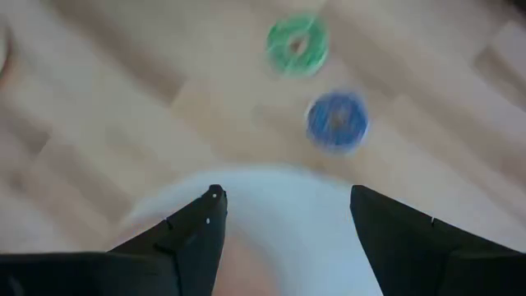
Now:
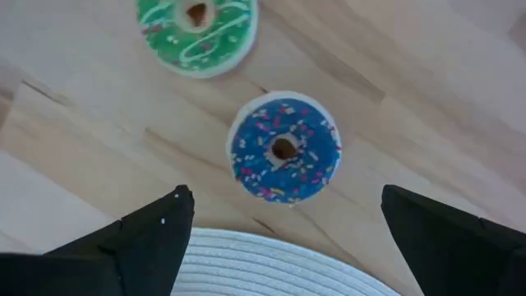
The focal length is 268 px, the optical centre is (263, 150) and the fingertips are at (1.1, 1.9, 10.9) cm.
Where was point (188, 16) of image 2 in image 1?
[291, 47]
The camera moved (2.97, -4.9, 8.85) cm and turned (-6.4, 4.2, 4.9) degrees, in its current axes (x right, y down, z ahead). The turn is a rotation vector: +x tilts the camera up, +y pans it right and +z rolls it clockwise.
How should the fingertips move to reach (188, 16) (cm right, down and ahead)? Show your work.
Same point in image 1: (291, 47)
Lens distortion: small
Without the rotation = (291, 47) rotated by (6.4, -4.2, -4.9) degrees = (262, 10)
Disparity in x = 262 − 188 = 74 px
Pixels from centre = 262 − 263 = -1 px
Depth = (focal length × move right − pixels from centre × move ahead) / disparity = (268 × 2.97 − (-1) × 8.85) / 74 = (795.96 − (-8.85)) / 74 = 804.81 / 74 = 10.9 cm
Right of the camera = (x − centre x) × depth / focal length = (188 − 263) × 10.9 / 268 = -3.1 cm
Down from the camera = (y − centre y) × depth / focal length = (16 − 150) × 10.9 / 268 = -5.5 cm
Offset = (right, down, depth) − fingertips = (-3.1, -5.5, 10.9) − (1.1, 1.9, 10.9) = (-4.2, -7.4, 0.0) cm
Would the fingertips close on that exact spot? no
